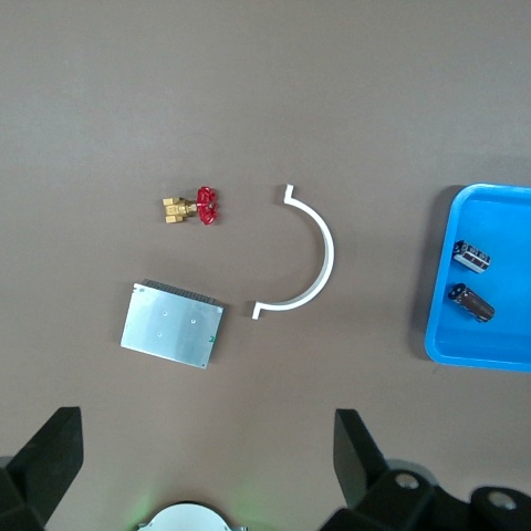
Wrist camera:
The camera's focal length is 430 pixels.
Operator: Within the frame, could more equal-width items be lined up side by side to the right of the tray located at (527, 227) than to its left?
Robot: no
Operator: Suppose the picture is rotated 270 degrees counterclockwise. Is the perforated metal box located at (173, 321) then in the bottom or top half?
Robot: top
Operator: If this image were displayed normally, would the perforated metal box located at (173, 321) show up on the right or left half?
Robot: left
